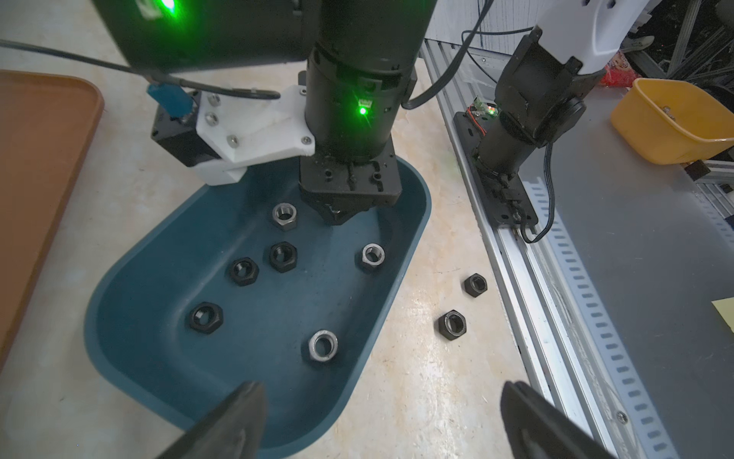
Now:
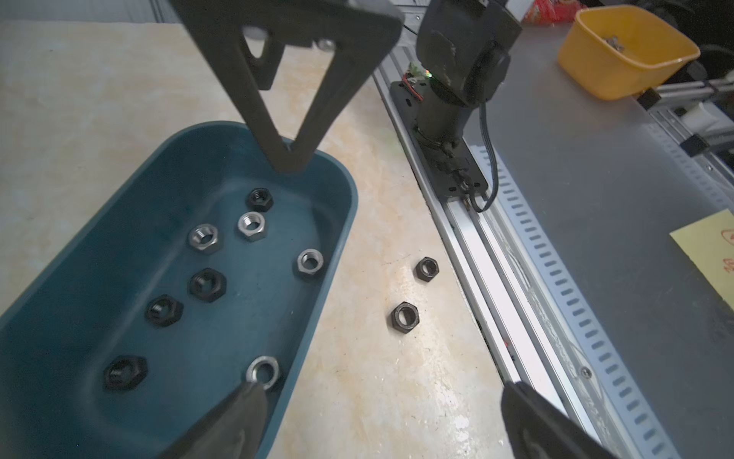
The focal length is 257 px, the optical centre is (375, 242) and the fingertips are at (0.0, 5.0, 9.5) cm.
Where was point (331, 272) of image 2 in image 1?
[404, 266]
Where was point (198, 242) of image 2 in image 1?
[279, 218]
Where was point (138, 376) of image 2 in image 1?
[216, 323]
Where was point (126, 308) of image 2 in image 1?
[212, 263]
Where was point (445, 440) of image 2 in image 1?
[479, 450]
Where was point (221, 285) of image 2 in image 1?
[295, 259]
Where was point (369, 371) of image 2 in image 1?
[414, 368]
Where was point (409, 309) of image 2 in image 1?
[457, 318]
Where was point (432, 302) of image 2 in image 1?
[477, 317]
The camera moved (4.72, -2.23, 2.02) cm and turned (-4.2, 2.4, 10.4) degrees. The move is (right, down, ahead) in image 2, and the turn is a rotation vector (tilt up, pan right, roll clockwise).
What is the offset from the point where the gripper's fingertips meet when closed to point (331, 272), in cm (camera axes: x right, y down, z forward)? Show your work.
Same point in image 1: (404, 266)
Lens distortion: small
Corrected for the turn = (404, 266) rotated by (4.2, -2.4, -10.4) degrees = (395, 243)
Parallax in x = 395 - 331 = 64 px
Pixels from centre = 395 - 375 = 20 px
Depth = (focal length * move right - pixels from centre * move ahead) / parallax = (257 * 4.72 - 20 * 2.02) / 64 = (1213.04 - 40.4) / 64 = 1172.64 / 64 = 18.3 cm
Right of the camera = (x - centre x) * depth / focal length = (331 - 375) * 18.3 / 257 = -3.1 cm
Down from the camera = (y - centre y) * depth / focal length = (272 - 242) * 18.3 / 257 = 2.1 cm
Offset = (right, down, depth) - fingertips = (-3.1, 2.1, 18.3) - (0.0, 5.0, 9.5) = (-3.1, -2.9, 8.8) cm
Would closing now pinch that exact spot? no
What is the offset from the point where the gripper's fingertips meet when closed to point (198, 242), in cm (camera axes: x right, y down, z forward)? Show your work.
Same point in image 1: (279, 218)
Lens distortion: small
Corrected for the turn = (279, 218) rotated by (4.2, -2.4, -10.4) degrees = (261, 218)
Parallax in x = 261 - 198 = 63 px
Pixels from centre = 261 - 375 = -114 px
Depth = (focal length * move right - pixels from centre * move ahead) / parallax = (257 * 4.72 - (-114) * 2.02) / 63 = (1213.04 - (-230.28)) / 63 = 1443.32 / 63 = 22.9 cm
Right of the camera = (x - centre x) * depth / focal length = (198 - 375) * 22.9 / 257 = -15.8 cm
Down from the camera = (y - centre y) * depth / focal length = (242 - 242) * 22.9 / 257 = 0.0 cm
Offset = (right, down, depth) - fingertips = (-15.8, 0.0, 22.9) - (0.0, 5.0, 9.5) = (-15.8, -5.0, 13.4) cm
Would closing now pinch that exact spot? no
